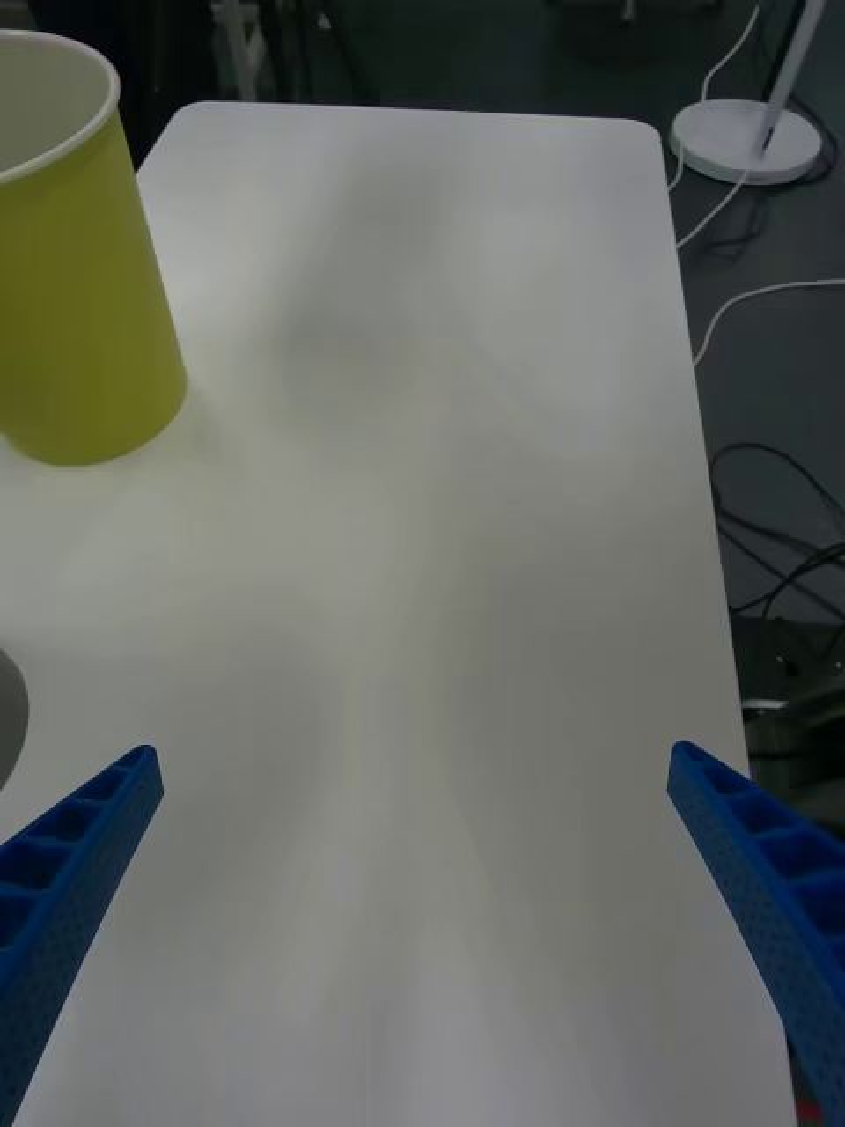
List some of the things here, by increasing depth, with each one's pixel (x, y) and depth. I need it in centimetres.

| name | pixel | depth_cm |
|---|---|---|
| yellow-green paper cup | [92, 368] | 48.6 |
| black cable | [358, 73] | 128.2 |
| black cable | [778, 537] | 138.8 |
| black cable | [268, 16] | 144.9 |
| black cable | [729, 249] | 191.9 |
| white lamp stand | [724, 139] | 212.3 |

